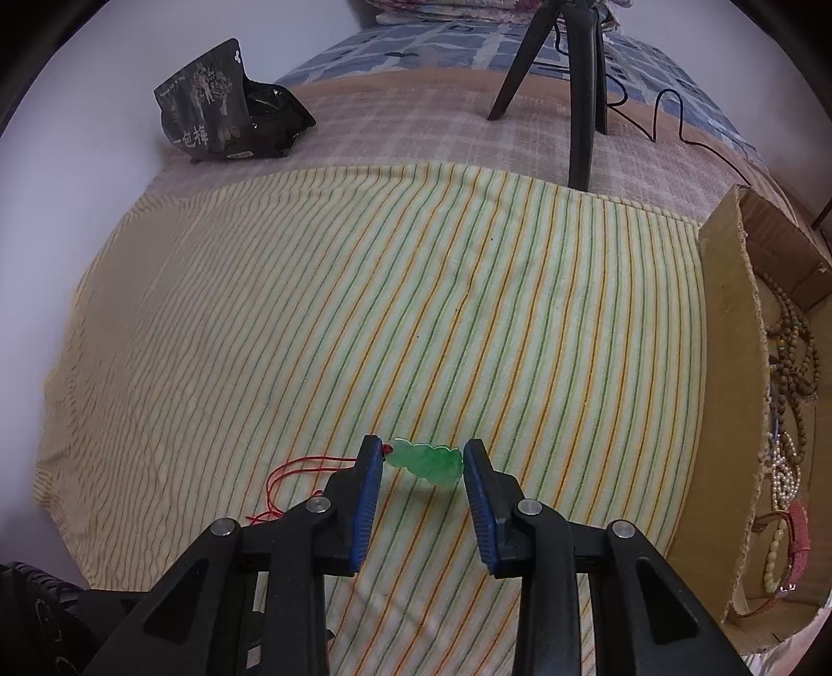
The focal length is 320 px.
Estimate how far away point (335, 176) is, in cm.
21.9
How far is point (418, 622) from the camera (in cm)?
11.5
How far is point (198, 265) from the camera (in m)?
0.215
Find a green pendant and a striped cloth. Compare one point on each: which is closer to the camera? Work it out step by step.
Green pendant: pixel (427, 459), depth ≈ 13.2 cm
Striped cloth: pixel (364, 312), depth ≈ 17.3 cm
Compare the depths: 13.2 < 17.3
Closer: green pendant
